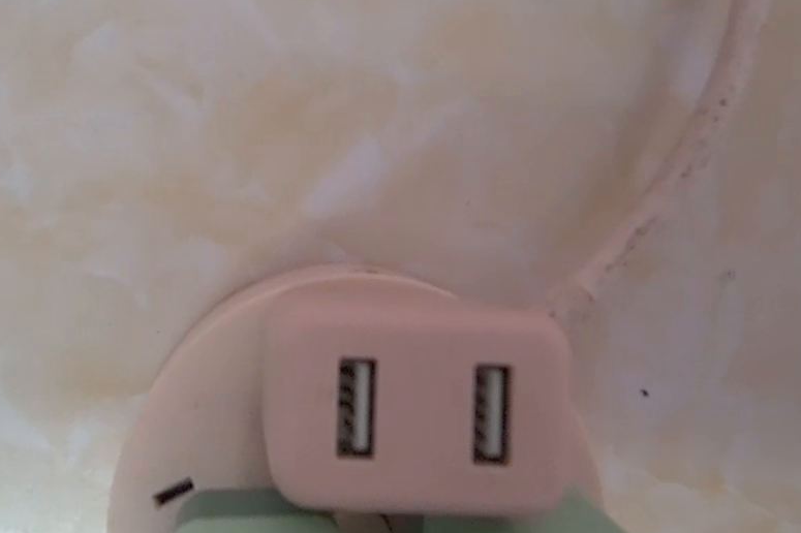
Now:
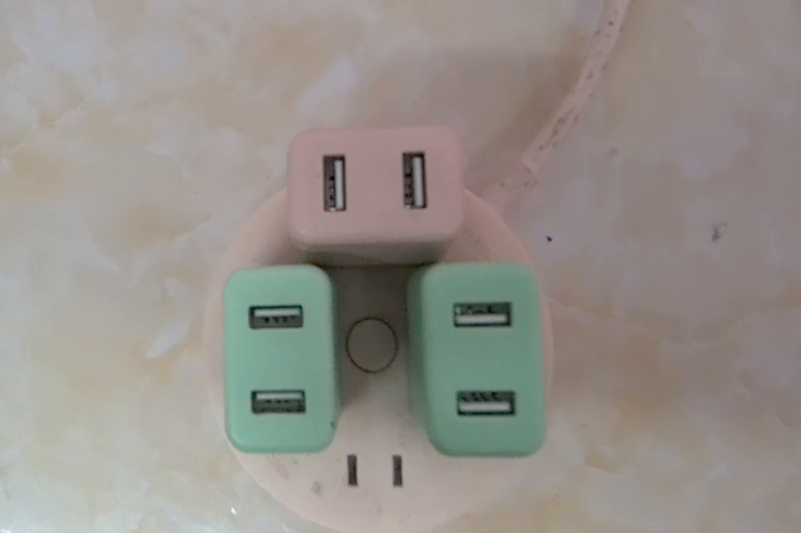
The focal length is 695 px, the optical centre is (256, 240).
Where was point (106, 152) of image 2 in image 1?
[23, 273]
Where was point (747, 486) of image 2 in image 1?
out of view
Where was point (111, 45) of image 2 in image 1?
[22, 111]
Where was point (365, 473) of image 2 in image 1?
out of view
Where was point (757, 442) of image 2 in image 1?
out of view
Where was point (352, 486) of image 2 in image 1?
out of view
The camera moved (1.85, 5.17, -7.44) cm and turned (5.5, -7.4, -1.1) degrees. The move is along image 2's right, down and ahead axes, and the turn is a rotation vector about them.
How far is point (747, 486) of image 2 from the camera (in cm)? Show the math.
In image 1: out of view, so can't triangulate
Depth ≈ 21.1 cm
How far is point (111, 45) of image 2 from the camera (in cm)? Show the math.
In image 1: (22, 111)
Lens distortion: small, but non-square pixels can throw off triangulation
Depth ≈ 24.9 cm
